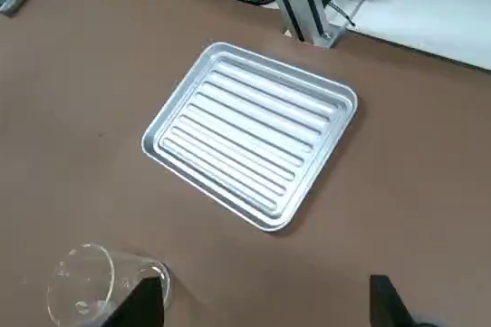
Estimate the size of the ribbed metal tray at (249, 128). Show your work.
True span ≈ 20.0 cm
Edge pixels: (207, 193), (289, 66)
Span in the image = √((289 − 207)² + (193 − 66)²) = 151 px
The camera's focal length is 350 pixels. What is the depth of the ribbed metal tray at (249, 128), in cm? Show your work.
Distance from the camera = focal length × true span ÷ span in the image = 350 × 20.0 ÷ 151 = 46.4 cm
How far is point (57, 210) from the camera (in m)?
0.52
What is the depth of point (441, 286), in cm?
32.9
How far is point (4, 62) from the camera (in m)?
0.72
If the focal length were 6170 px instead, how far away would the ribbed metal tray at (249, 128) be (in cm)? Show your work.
Distance from the camera = focal length × true span ÷ span in the image = 6170 × 20.0 ÷ 151 = 817.2 cm
